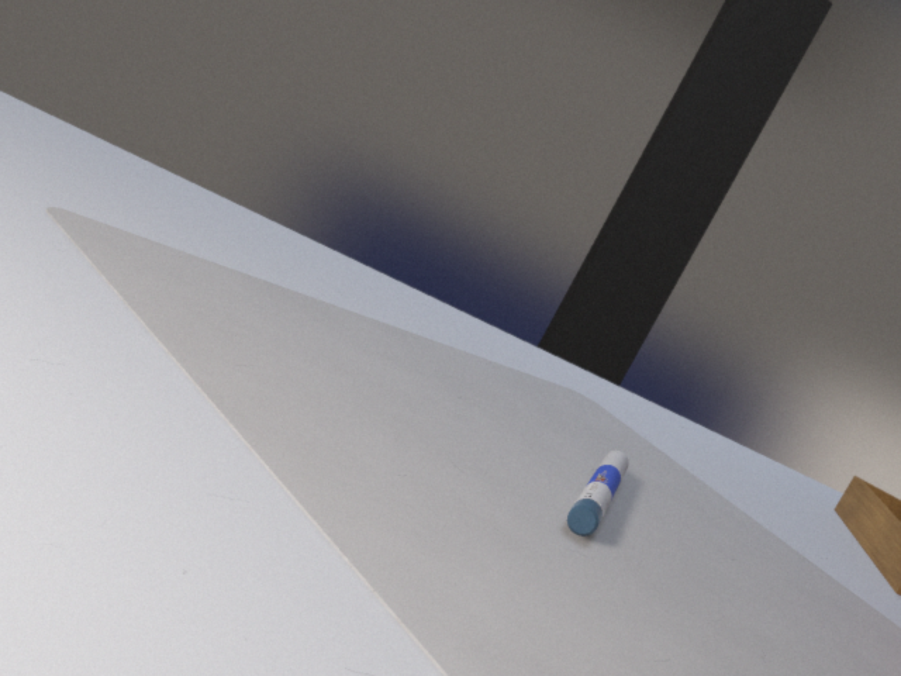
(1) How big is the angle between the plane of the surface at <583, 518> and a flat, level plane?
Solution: 90°
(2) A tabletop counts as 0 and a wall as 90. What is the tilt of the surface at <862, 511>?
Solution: 90°
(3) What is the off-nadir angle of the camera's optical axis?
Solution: 81°
